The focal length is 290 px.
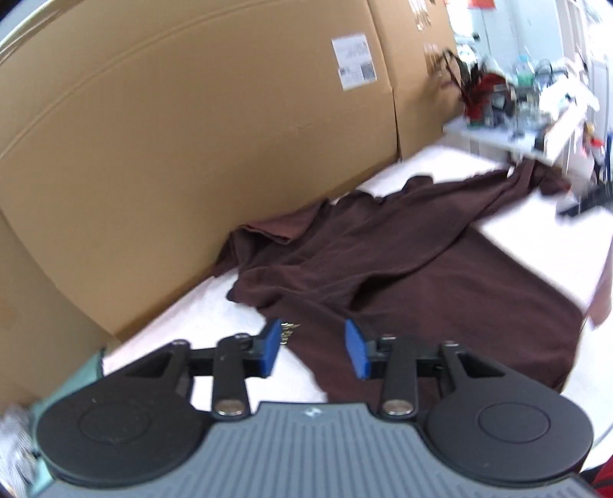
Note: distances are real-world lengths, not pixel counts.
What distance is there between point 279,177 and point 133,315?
33.7 centimetres

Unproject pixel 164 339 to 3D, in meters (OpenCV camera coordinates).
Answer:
(-0.230, 0.126, 0.384)

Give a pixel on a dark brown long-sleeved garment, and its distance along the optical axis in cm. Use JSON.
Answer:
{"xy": [422, 287], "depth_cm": 30.7}

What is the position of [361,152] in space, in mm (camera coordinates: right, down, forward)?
(87, -191, 497)

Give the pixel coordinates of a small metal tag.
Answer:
(287,330)

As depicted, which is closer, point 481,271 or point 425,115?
point 481,271

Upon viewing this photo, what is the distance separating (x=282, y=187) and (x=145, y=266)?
0.251 m

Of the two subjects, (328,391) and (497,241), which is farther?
(497,241)

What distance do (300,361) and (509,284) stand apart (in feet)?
0.811

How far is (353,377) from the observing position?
0.822ft

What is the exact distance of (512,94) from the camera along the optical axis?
1.384ft

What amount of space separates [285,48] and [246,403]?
427 mm

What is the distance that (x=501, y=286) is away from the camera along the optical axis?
269 millimetres

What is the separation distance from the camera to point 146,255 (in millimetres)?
378

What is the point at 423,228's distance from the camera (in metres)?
0.373

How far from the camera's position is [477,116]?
0.527 m

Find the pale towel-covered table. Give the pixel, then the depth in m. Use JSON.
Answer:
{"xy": [238, 307], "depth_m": 0.388}

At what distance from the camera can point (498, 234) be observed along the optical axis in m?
0.324

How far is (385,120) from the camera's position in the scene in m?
0.484

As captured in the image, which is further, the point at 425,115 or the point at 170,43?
the point at 425,115
